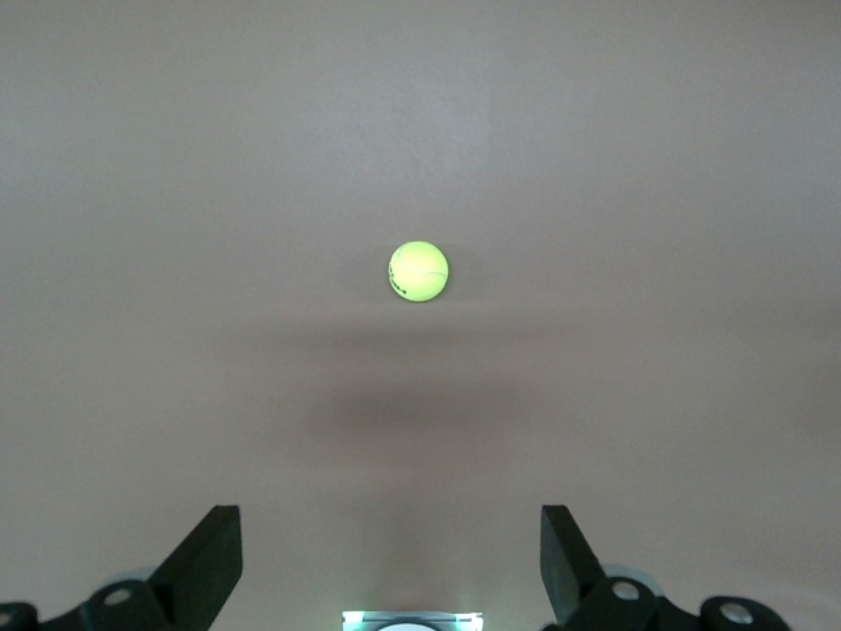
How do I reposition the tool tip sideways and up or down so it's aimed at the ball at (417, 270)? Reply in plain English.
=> That's 0.2 cm to the right and 8.3 cm up.
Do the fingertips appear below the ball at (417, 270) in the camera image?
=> Yes.
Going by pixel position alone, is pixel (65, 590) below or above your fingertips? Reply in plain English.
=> Pixel (65, 590) appears below the fingertips in the image.
